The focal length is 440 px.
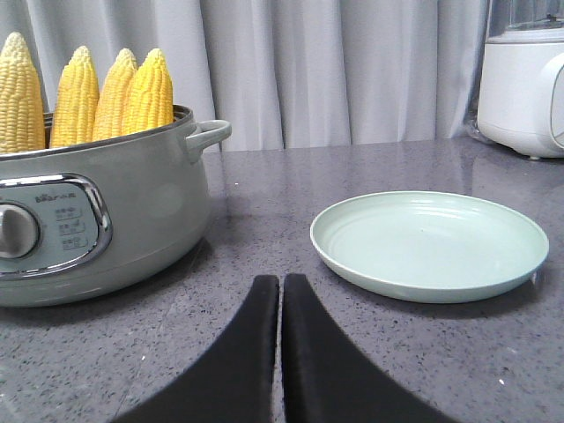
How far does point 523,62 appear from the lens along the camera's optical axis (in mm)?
610

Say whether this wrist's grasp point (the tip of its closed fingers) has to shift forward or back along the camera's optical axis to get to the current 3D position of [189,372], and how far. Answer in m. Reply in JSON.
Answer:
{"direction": "back", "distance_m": 0.048}

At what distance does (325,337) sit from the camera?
0.279 feet

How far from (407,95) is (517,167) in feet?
0.800

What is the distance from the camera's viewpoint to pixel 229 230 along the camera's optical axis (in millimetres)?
496

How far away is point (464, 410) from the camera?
0.246 meters

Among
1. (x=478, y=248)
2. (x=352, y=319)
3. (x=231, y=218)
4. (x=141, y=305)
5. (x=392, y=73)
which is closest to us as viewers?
(x=352, y=319)

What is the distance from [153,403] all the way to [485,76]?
2.520 ft

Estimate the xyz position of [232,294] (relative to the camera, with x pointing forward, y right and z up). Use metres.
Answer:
(0.370, -0.042, -0.081)

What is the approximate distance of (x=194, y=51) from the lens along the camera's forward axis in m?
0.779

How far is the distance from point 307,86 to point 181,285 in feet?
1.734

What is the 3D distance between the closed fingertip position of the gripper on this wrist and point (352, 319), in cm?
21.9

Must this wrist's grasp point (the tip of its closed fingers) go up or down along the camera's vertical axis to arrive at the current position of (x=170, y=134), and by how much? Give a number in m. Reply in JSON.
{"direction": "up", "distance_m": 0.084}

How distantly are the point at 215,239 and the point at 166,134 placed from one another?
14.8 centimetres

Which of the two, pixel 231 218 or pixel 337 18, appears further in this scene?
pixel 337 18

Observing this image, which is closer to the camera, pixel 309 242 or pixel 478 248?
pixel 478 248

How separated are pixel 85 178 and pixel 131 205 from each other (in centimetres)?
4.0

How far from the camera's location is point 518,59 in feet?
2.025

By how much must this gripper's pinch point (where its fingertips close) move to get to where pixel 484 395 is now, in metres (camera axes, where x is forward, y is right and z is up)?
(0.133, 0.116, -0.083)

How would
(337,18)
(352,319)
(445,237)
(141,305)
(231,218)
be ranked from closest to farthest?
(352,319), (141,305), (445,237), (231,218), (337,18)

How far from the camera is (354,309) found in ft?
1.103

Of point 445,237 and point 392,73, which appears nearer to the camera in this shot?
point 445,237

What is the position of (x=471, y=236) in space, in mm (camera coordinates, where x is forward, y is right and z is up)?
(414, 177, -36)

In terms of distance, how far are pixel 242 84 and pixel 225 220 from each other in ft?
1.241

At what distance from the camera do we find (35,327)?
346mm

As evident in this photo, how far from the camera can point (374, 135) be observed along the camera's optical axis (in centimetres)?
83.1

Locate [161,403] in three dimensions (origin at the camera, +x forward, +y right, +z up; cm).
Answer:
(6.2, -1.7, -2.9)
